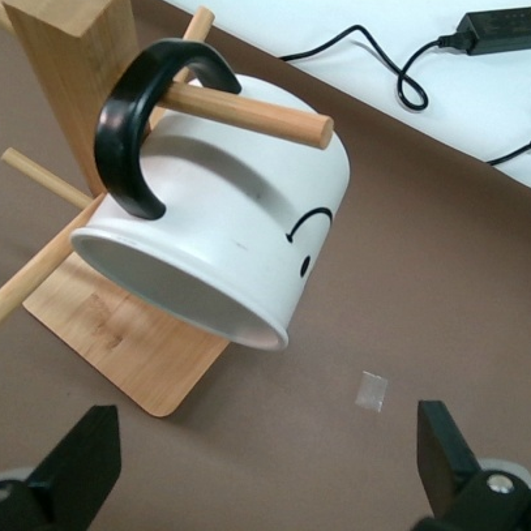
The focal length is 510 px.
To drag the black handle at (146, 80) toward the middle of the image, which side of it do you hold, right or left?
right
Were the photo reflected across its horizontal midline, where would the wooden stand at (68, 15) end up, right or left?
left
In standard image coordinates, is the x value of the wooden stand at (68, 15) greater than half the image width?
no
